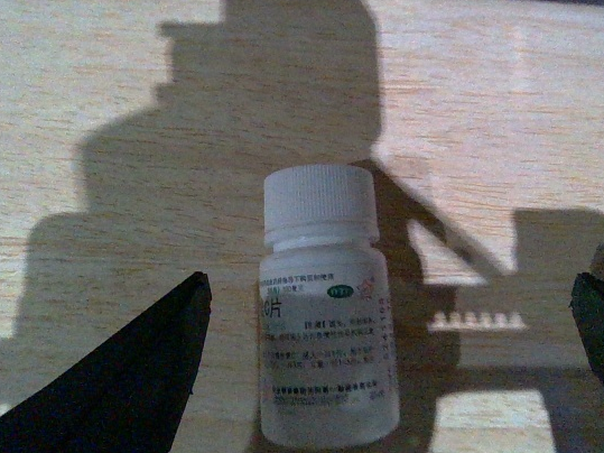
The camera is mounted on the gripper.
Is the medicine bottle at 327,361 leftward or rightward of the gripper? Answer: left
